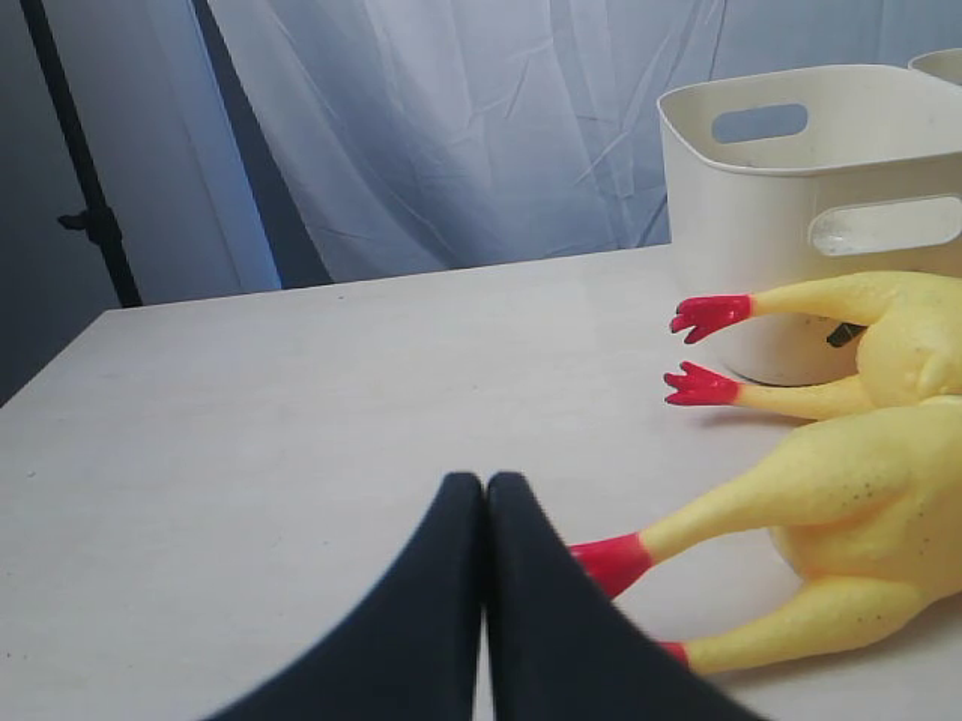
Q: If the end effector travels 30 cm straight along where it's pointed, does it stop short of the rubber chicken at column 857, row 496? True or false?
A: false
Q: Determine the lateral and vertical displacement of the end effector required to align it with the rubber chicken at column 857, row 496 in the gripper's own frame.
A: 13.9 cm to the right and 8.4 cm down.
